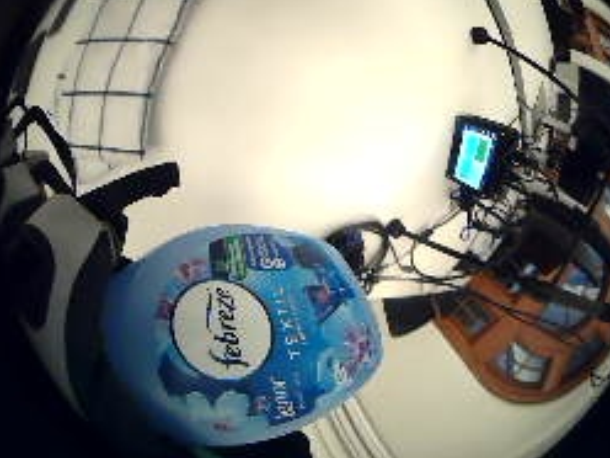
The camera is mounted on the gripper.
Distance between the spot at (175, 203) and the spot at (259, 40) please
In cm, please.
Taking depth into account, the spot at (175, 203) and the spot at (259, 40) are 20.0cm apart.
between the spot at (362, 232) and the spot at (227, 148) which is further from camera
Between the spot at (227, 148) and the spot at (362, 232), the one that lies farther from the camera is the spot at (362, 232).
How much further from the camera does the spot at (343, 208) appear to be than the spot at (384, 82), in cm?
Depth-wise, the spot at (343, 208) exceeds the spot at (384, 82) by 9.4cm.
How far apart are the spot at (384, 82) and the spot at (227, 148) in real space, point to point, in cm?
Going straight from the spot at (384, 82) to the spot at (227, 148) covers 20.5cm.
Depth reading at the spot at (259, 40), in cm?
From the lens, the spot at (259, 40) is about 12.2cm away.
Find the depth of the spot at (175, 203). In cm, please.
Along the camera's viewing axis, the spot at (175, 203) is 19.6cm out.
